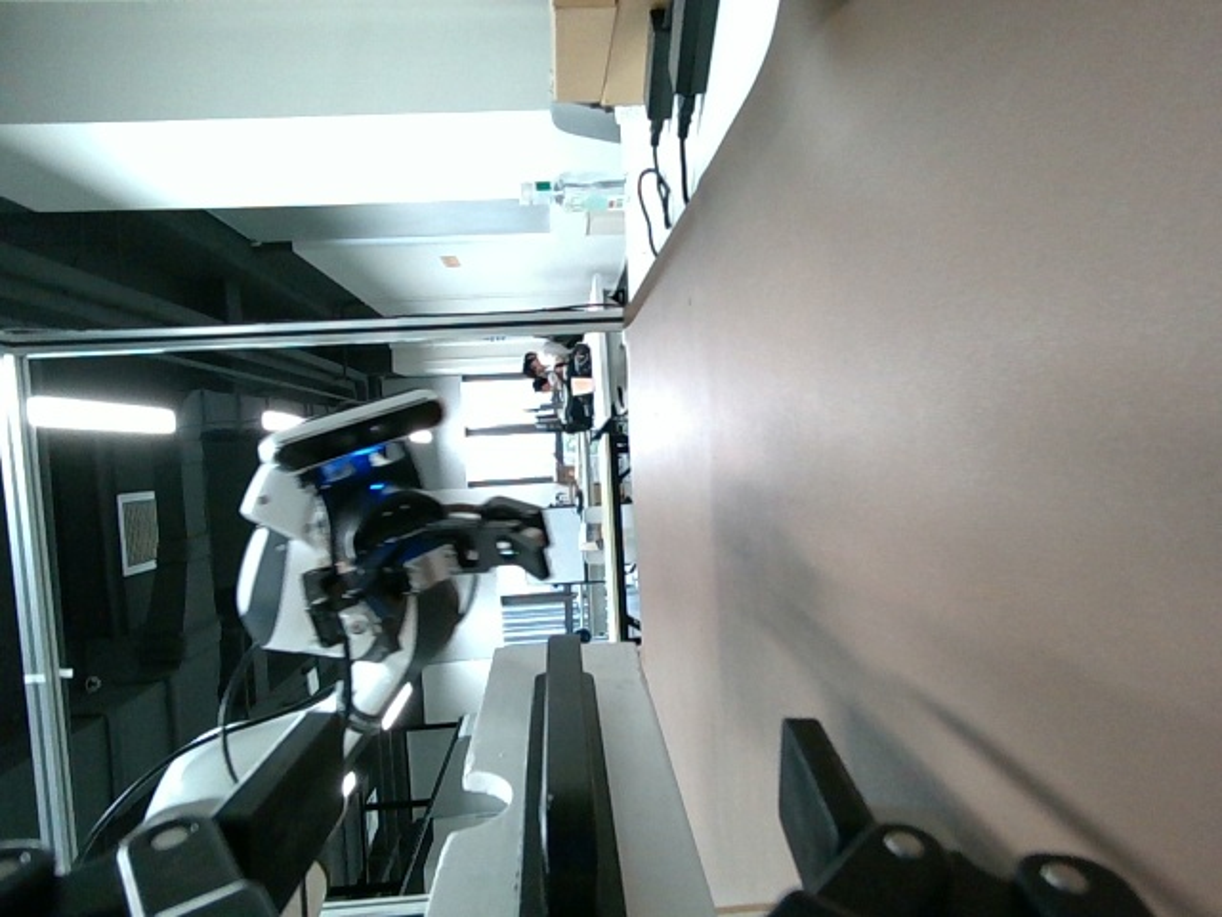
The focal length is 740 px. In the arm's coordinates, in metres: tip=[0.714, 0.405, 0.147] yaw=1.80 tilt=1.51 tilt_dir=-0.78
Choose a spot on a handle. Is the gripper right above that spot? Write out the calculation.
Handle: pixel (568, 767)
Where the gripper would land: (1168, 677)
Gap right in the image ≈ -0.024 m
Gap up in the image ≈ -0.058 m
Image right, in the arm's axes = (cos(yaw), sin(yaw)) = (cos(1.80), sin(1.80)) = (-0.227, 0.974)
Image up, in the arm's axes = (-sin(yaw), cos(yaw)) = (-0.974, -0.227)
Move = gap right × image right + gap up × image up = -0.024 × (-0.227, 0.974) + (-0.058) × (-0.974, -0.227) = (0.062, -0.010) m
Goal = tip + move = (0.714, 0.405) + (0.062, -0.010) = (0.776, 0.395) m
Distance to move = √(0.062² + (-0.010)²) = 0.063 m
Lined up (within 0.02 m)? 0.063 ≥ 0.02, so no
